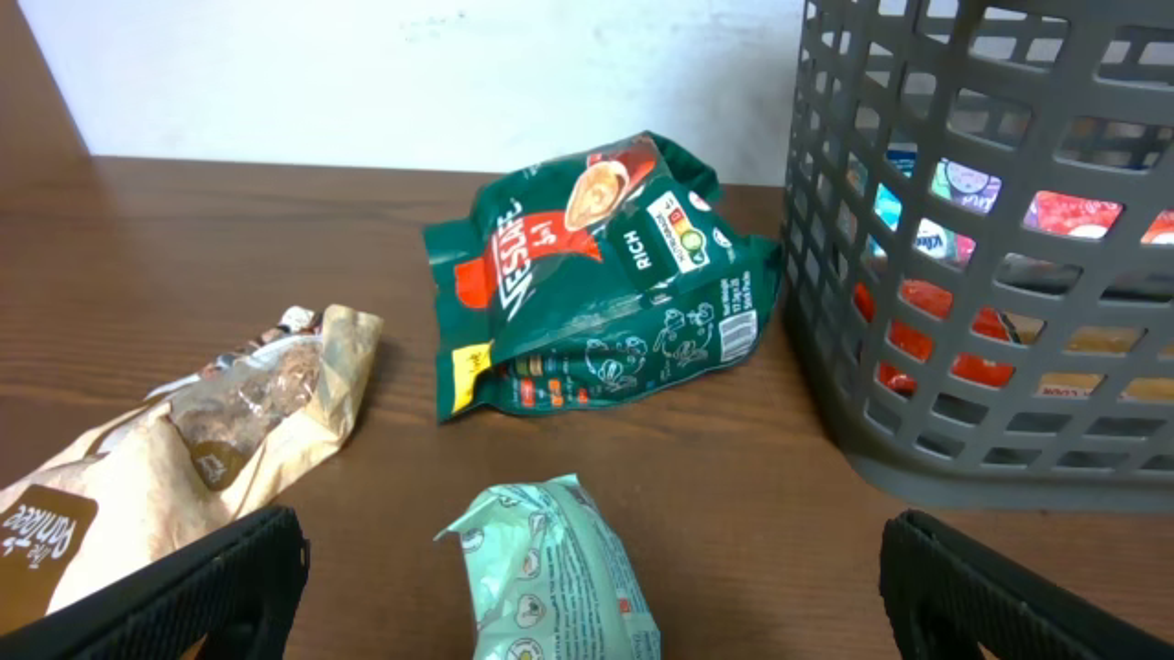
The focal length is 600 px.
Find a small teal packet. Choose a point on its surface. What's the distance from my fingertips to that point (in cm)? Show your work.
Where the fingertips would meet: pixel (585, 541), depth ≈ 9.5 cm
Small teal packet: pixel (560, 607), depth ≈ 20.1 cm
Ahead = object depth - fingertip depth = 20.1 - 9.5 = 10.6 cm
Right of the fingertips ≈ -0.9 cm
Down from the fingertips ≈ 6.0 cm
Straight-line distance = √(ahead² + right² + down²) = √(10.6² + (-0.9)² + 6.0²) = 12.2 cm
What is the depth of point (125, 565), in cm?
22.0
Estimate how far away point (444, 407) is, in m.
0.33
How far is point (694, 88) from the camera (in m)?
0.55
